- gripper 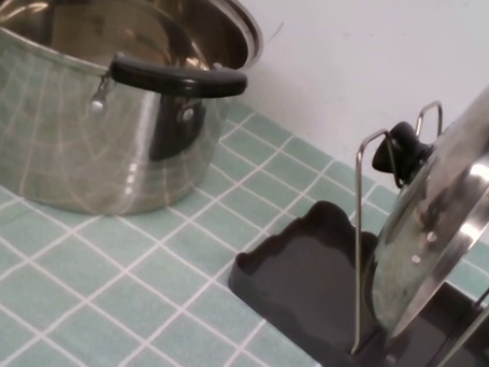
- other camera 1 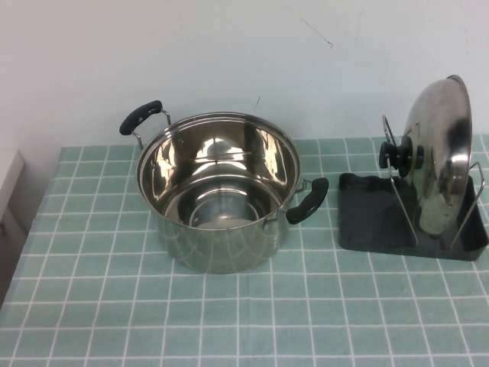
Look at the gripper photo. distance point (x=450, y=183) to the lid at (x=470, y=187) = 1.1 centimetres
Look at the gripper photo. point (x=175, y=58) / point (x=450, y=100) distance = 24.5 centimetres
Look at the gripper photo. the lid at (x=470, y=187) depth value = 33.4 centimetres
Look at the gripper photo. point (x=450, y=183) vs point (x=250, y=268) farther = Point (x=250, y=268)
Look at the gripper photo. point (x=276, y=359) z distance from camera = 41.9 centimetres
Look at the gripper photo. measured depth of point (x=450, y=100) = 56.9 centimetres
